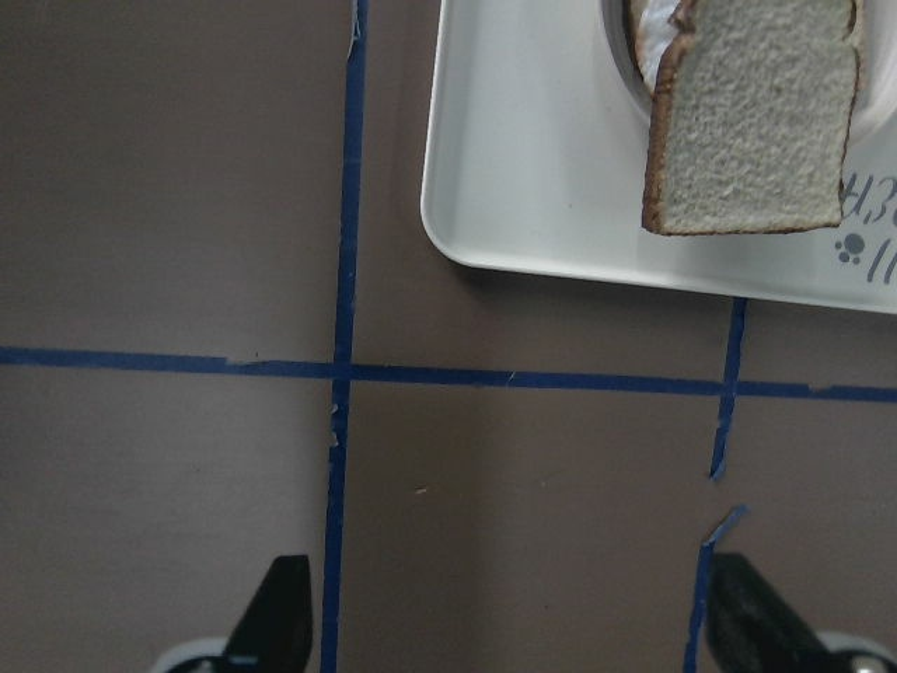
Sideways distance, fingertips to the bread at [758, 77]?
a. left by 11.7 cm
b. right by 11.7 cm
b
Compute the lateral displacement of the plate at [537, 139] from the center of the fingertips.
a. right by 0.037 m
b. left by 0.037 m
a
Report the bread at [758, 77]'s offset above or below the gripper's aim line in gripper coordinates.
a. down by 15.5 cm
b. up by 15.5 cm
b
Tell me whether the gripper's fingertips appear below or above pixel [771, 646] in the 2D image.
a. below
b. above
b
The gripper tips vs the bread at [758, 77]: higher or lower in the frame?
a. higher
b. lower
b
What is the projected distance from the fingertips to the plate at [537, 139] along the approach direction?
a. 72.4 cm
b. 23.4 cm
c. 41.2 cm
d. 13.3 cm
b
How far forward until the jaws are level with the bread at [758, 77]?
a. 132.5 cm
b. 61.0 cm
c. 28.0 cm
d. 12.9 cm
d
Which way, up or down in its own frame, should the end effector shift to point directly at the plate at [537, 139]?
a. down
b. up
b
